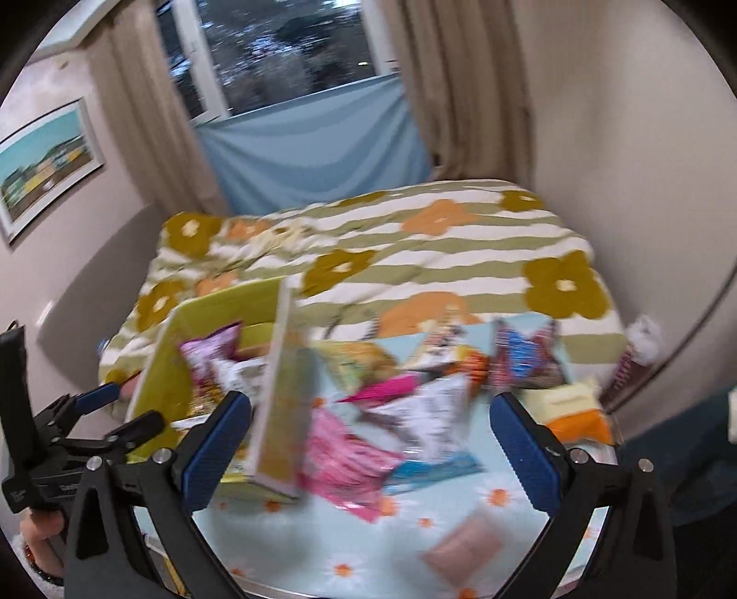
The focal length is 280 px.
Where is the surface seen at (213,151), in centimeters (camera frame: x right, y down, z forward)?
(-91.9, -95.1, 126.7)

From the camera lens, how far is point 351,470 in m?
0.269

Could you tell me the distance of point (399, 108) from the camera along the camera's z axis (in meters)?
1.196

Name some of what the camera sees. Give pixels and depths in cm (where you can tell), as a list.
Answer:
- pink packet [341, 452]: 28.2 cm
- white printed packet [432, 415]: 27.6 cm
- small pinkish sachet [465, 548]

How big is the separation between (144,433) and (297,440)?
0.228 meters

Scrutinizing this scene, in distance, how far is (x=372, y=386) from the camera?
324 millimetres

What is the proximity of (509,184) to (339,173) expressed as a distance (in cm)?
93.0

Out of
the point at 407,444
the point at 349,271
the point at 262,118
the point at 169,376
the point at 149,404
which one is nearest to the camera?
the point at 407,444

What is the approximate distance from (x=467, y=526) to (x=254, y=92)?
181.1 cm

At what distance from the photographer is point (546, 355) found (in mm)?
294

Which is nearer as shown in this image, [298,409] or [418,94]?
[298,409]

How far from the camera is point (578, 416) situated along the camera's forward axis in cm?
24.1

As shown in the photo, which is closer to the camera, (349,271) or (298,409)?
(298,409)

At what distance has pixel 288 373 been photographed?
0.344 meters

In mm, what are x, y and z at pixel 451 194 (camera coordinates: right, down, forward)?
(343, -497, 1070)

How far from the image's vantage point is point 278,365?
316mm

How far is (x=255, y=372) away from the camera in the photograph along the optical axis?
371 millimetres

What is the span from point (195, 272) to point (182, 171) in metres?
0.627
